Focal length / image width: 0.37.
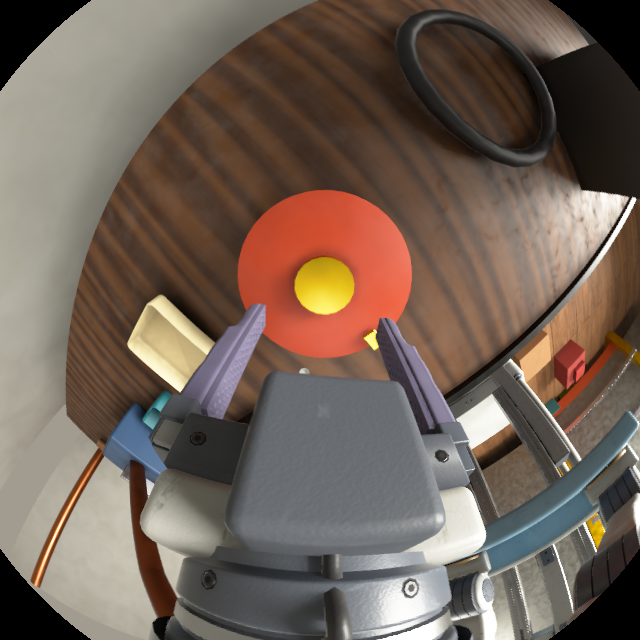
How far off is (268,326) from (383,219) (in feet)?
0.531

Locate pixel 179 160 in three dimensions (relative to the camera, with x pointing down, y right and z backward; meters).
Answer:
(-0.223, -0.197, -0.238)

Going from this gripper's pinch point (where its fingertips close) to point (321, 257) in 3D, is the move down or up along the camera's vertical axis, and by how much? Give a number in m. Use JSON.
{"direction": "up", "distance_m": 0.057}

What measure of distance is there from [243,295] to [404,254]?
170 mm

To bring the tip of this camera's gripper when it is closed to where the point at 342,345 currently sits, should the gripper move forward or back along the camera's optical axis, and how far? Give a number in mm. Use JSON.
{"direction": "forward", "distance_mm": 92}

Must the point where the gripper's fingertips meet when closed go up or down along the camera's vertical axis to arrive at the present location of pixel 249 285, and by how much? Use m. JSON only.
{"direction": "up", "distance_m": 0.036}

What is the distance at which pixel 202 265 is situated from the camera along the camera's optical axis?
0.305 metres

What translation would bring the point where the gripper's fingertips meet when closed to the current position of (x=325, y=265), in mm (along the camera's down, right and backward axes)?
(-50, 4, -42)

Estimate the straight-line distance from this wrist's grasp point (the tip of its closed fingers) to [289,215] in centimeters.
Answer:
10.7

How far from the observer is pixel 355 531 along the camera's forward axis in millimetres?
21

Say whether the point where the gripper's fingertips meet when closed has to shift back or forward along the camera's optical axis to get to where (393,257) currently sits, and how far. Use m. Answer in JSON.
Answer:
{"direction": "forward", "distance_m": 0.048}

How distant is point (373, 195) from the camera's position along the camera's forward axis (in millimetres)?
263

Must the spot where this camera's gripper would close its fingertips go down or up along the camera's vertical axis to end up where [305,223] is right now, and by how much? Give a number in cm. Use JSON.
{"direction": "up", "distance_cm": 8.9}

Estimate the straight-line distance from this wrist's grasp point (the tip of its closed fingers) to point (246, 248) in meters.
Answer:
0.114

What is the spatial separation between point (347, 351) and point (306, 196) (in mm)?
170

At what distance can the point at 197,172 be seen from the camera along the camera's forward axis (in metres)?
0.248

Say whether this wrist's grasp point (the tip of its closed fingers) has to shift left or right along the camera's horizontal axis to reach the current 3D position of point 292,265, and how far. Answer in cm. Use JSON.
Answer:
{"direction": "left", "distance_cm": 2.8}

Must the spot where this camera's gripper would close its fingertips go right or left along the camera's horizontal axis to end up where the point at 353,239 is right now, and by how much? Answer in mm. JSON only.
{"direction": "right", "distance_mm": 30}

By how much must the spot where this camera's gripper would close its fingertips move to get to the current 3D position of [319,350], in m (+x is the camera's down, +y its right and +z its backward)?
(0.033, -0.002, -0.096)

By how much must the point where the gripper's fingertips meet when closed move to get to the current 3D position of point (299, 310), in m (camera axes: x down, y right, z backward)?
(-0.011, -0.022, -0.072)
